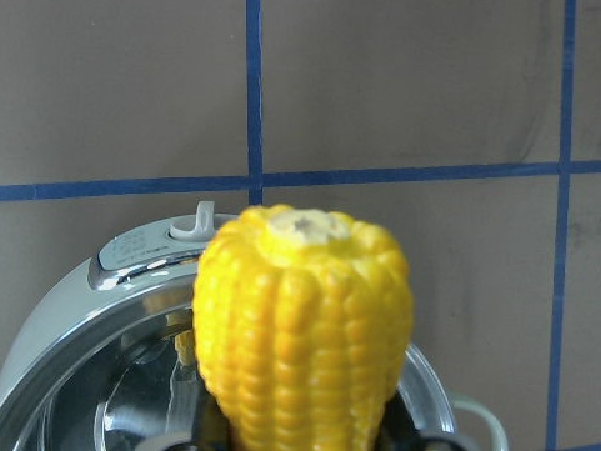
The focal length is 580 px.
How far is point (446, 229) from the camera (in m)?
0.427
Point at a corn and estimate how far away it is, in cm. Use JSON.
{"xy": [301, 306], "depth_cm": 11.9}
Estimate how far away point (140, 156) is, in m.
0.376
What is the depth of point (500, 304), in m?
0.444
